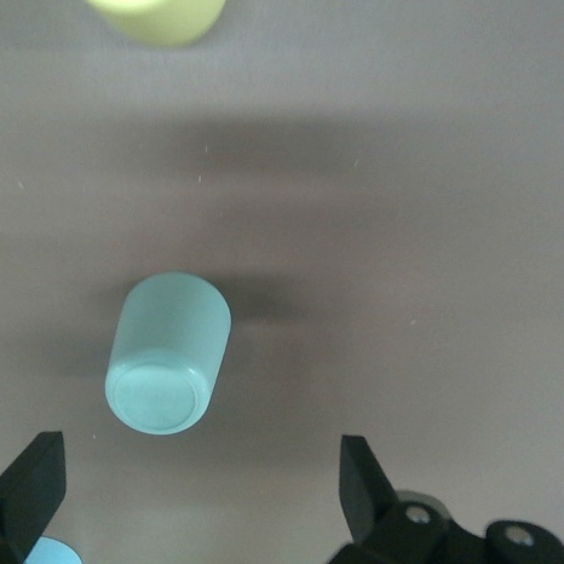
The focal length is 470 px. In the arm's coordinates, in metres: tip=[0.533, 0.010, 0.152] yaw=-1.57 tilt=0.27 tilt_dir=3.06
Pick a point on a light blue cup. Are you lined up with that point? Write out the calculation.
Light blue cup: pixel (174, 321)
Where the gripper would land: (223, 276)
Offset right in the picture ~ -0.025 m
Offset up in the picture ~ -0.006 m
Picture right, in the arm's axes = (cos(yaw), sin(yaw)) = (cos(-1.57), sin(-1.57)) = (0.001, -1.000)
Picture up, in the arm's axes = (-sin(yaw), cos(yaw)) = (1.000, 0.001)
Move = offset right * picture right + offset up * picture up = -0.025 * (0.001, -1.000) + (-0.006) * (1.000, 0.001) = (-0.006, 0.025) m
Target = tip + move = (0.533, 0.010) + (-0.006, 0.025) = (0.527, 0.035) m
Length of the move = sqrt((-0.006)**2 + 0.025**2) = 0.026 m
Lined up (within 0.02 m)? 0.026 >= 0.02, so no
